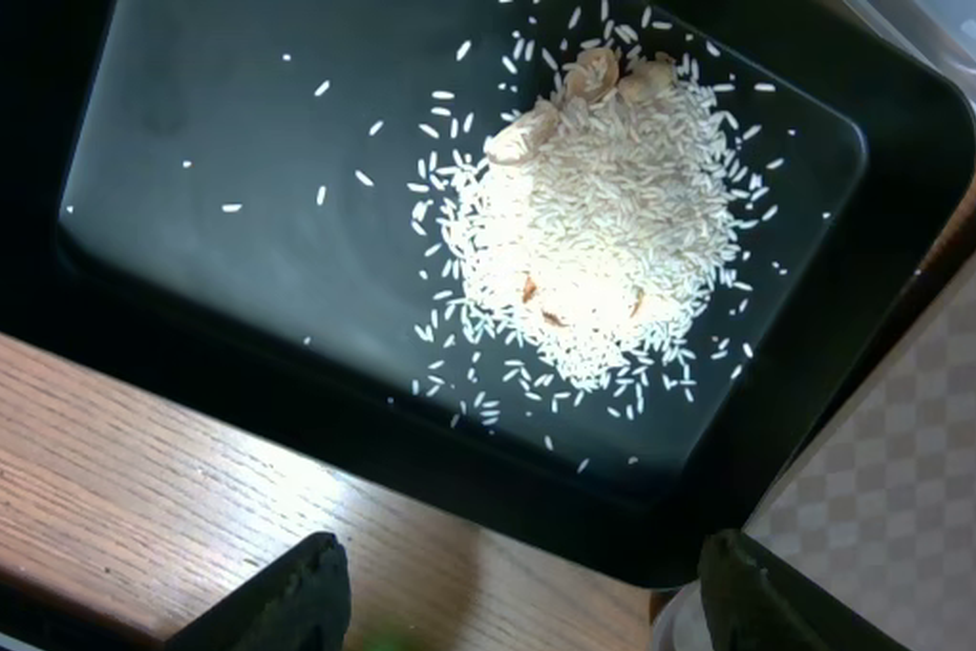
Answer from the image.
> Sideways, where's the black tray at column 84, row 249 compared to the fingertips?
153 mm to the left, approximately.
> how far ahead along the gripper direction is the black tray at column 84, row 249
That'd be 138 mm.
